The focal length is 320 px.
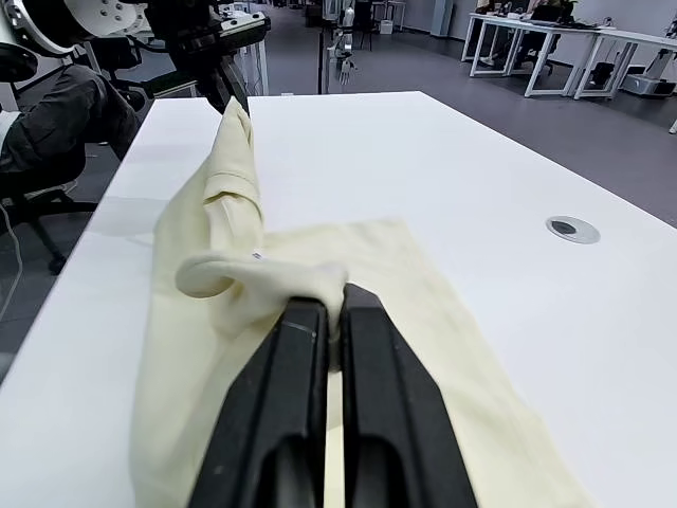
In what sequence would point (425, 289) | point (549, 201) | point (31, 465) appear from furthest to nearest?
point (549, 201) → point (425, 289) → point (31, 465)

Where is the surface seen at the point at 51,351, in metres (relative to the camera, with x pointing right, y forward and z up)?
(-0.213, 0.239, -0.059)

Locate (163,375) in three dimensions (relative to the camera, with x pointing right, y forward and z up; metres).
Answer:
(-0.121, 0.224, -0.071)

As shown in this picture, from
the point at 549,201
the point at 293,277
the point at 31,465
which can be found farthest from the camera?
the point at 549,201

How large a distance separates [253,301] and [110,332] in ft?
0.73

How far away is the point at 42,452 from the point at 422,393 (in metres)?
0.24

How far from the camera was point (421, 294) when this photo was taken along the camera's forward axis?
289 mm

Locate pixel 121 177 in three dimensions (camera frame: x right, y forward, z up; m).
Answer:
(-0.306, 0.456, 0.135)

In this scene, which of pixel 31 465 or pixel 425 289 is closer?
pixel 31 465

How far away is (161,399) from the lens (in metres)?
0.21

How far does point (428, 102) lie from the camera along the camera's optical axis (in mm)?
751

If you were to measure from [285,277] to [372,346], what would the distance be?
0.03 meters

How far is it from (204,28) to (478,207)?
34.4cm

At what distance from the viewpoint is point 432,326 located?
10.29 inches

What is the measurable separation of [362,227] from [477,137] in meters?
0.37

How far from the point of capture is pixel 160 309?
0.878ft

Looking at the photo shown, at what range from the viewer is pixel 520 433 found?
198mm

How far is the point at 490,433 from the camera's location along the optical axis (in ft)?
0.65

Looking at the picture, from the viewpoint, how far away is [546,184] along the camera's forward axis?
44.6cm

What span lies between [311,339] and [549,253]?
1.154ft

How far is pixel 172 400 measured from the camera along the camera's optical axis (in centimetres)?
21.0

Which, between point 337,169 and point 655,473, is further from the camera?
point 337,169

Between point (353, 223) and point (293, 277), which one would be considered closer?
point (293, 277)
